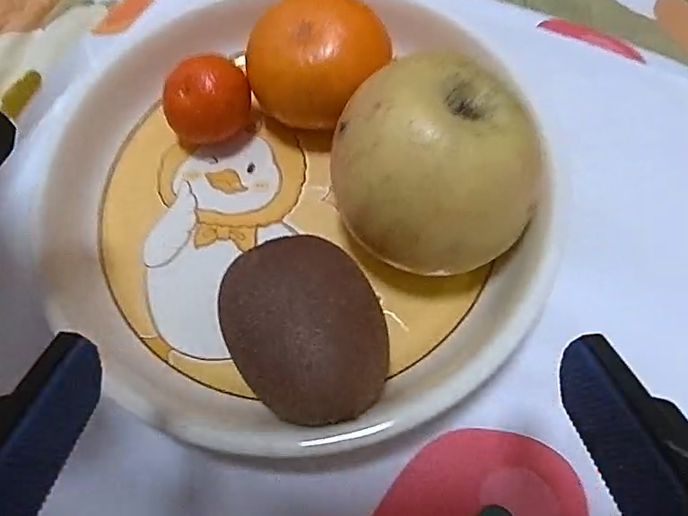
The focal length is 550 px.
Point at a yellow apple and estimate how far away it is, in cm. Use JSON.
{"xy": [435, 143], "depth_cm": 15.3}
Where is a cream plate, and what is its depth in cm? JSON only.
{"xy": [131, 260], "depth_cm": 20.6}
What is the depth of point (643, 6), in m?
0.50
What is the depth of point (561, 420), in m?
0.17
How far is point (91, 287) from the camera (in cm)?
19.0
